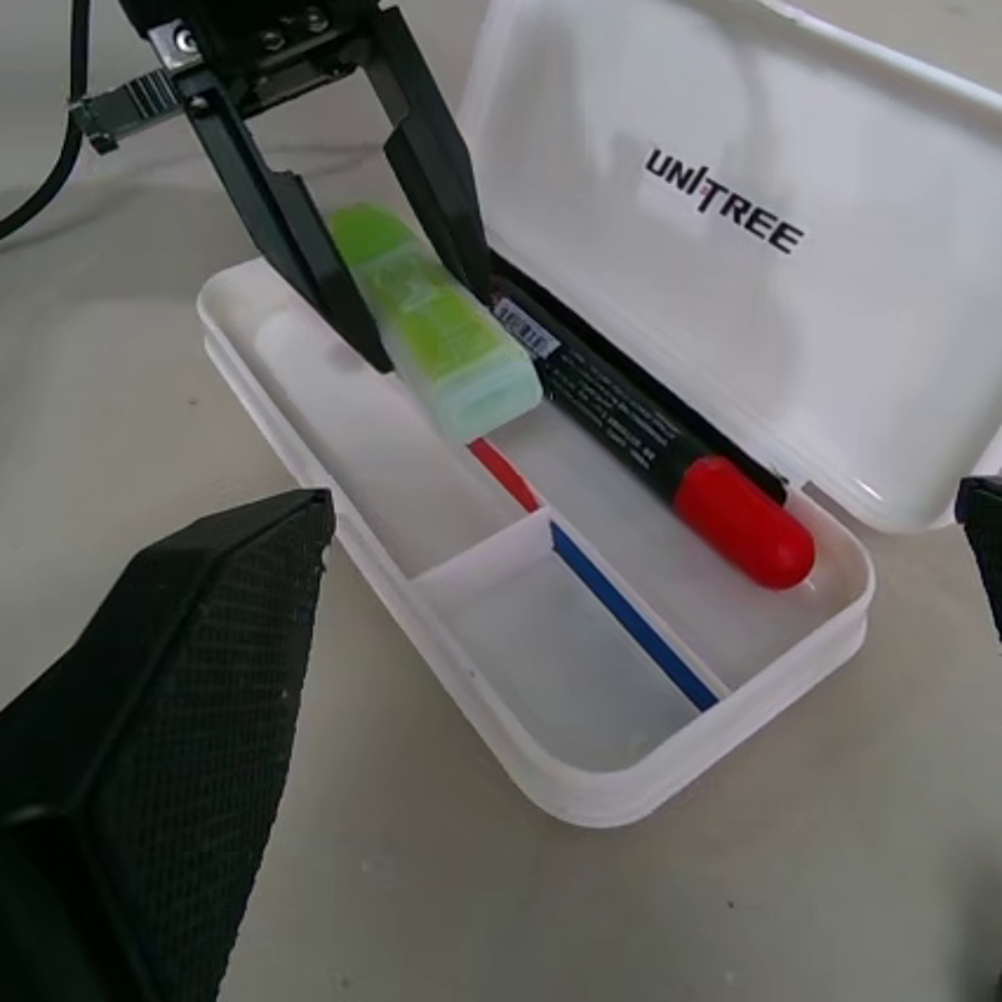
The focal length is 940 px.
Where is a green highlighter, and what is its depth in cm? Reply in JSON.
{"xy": [459, 361], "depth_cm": 20.3}
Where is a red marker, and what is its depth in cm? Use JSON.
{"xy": [699, 483], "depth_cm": 21.9}
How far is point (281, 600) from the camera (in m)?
0.09
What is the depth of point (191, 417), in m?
0.26
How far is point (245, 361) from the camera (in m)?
0.27
